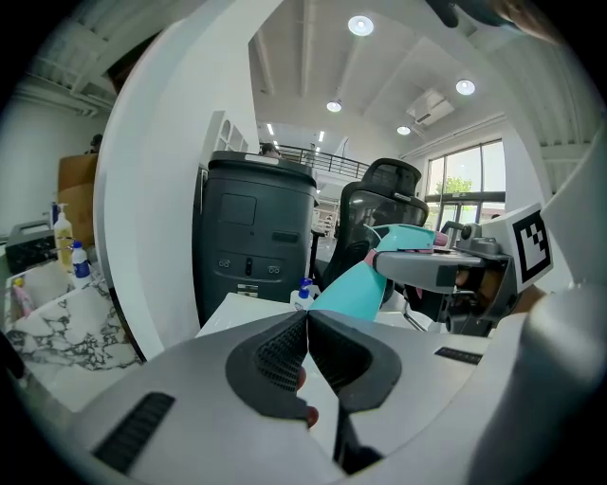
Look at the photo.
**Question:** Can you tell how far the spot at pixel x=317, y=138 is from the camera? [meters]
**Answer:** 5.296 m.

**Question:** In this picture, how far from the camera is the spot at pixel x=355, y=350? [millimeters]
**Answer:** 62 mm.

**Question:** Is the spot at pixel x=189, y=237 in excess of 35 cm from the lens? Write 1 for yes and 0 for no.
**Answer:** 1

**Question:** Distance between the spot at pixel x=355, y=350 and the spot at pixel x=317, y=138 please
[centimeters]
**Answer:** 686.5 cm.

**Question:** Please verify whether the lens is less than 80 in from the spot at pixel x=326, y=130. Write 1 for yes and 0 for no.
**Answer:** 0

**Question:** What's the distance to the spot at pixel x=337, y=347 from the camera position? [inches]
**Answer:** 2.9 in.

